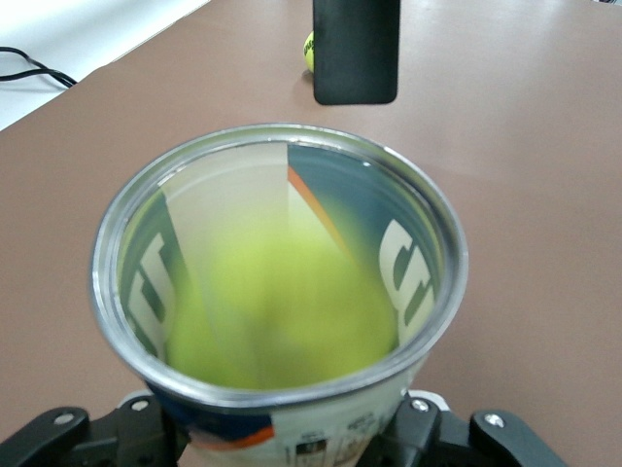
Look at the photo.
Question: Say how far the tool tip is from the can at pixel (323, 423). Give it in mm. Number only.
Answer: 97

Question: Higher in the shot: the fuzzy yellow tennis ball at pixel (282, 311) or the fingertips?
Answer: The fuzzy yellow tennis ball at pixel (282, 311).

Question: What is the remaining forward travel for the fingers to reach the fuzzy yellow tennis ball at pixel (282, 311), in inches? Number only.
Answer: 0.5

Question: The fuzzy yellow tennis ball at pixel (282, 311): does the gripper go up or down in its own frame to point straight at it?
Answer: up

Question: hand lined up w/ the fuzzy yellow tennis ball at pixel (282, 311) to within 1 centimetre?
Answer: Nope.

